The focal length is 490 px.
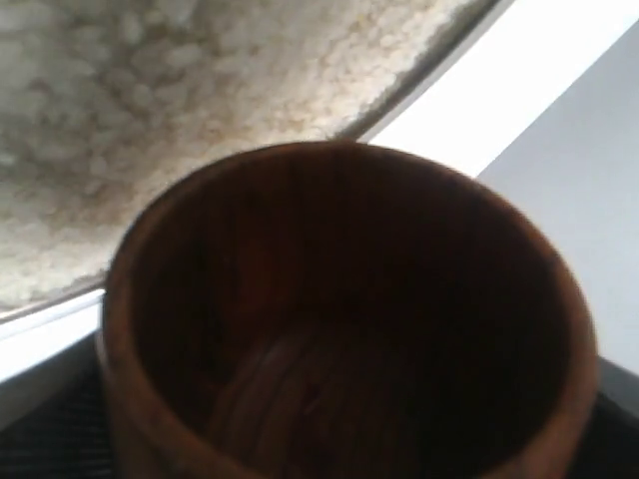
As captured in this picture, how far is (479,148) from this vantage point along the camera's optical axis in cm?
35.3

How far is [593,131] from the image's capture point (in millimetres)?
487

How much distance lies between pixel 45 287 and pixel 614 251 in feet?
1.678

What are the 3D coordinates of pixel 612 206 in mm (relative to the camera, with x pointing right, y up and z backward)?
(286, 13, -484)

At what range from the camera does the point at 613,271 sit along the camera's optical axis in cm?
49.1

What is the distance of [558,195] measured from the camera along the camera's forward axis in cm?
51.5

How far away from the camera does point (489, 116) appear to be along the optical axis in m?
0.305

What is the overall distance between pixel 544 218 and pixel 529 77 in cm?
27.5

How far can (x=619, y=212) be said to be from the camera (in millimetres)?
481

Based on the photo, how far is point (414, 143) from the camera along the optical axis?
26.6cm

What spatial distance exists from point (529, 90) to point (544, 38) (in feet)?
0.196

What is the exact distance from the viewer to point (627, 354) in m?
0.492

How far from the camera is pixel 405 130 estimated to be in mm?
243

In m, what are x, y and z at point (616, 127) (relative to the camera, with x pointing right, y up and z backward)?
(0.283, 0.088, -0.474)

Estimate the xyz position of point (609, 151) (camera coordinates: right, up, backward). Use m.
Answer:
(0.281, 0.066, -0.480)
